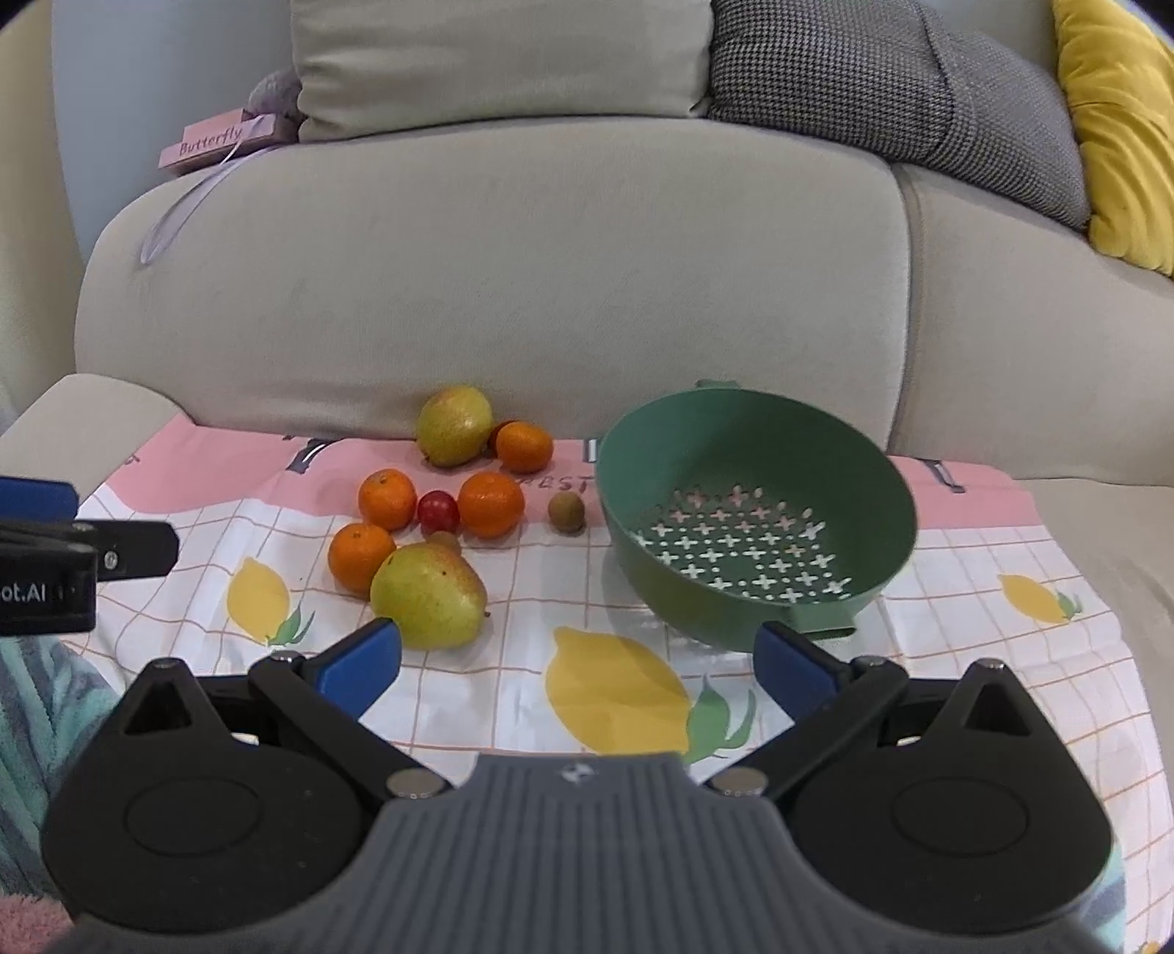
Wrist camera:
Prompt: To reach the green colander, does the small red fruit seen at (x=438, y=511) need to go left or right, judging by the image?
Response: right

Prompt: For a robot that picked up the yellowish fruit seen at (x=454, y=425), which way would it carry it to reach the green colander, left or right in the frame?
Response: right

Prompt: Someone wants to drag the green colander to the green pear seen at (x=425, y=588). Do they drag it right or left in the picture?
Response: left

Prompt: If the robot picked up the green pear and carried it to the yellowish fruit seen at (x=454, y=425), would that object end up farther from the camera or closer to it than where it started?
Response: farther

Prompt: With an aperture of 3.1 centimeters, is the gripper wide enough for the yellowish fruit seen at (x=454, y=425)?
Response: No.

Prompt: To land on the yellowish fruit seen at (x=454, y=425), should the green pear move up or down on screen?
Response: up

